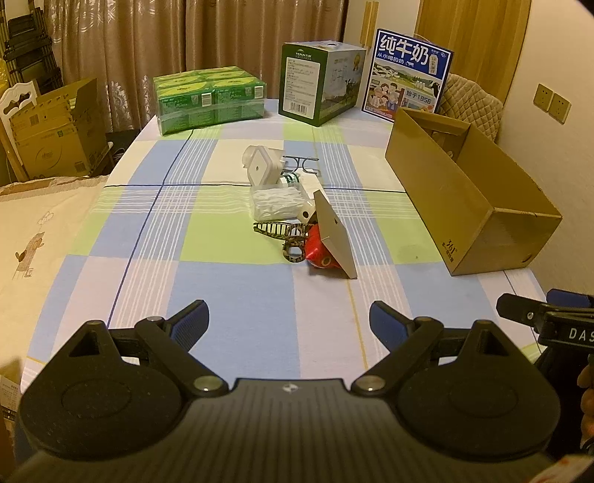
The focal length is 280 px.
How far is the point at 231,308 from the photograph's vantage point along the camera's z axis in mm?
304

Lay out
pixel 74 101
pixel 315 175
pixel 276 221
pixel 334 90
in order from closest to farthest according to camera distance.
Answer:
pixel 276 221 < pixel 315 175 < pixel 334 90 < pixel 74 101

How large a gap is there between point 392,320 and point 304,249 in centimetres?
26.1

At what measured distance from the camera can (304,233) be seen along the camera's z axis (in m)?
0.380

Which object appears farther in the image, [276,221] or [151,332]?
[276,221]

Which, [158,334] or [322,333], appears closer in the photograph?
[158,334]

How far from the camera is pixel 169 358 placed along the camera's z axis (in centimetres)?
6.8

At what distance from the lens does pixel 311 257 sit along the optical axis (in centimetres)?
32.7

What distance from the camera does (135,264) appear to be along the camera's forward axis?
1.083 feet

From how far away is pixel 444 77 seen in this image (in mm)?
580

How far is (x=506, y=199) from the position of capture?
1.442 feet

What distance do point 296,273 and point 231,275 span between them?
8.1cm

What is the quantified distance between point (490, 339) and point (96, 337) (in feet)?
0.437

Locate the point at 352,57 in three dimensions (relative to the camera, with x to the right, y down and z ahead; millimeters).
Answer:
(172, -492, 636)

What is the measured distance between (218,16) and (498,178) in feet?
4.857

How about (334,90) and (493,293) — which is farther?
(334,90)

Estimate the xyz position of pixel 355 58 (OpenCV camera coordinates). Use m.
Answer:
(0.181, -0.499, 0.649)

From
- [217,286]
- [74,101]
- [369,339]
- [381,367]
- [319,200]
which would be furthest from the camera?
[74,101]

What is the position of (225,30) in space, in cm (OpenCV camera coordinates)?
(-35.7, -112.9, 118.2)

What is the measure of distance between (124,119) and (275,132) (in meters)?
1.442

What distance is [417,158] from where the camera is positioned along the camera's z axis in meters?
0.448

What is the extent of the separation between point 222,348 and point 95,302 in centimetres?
17.6

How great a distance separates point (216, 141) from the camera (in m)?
0.570
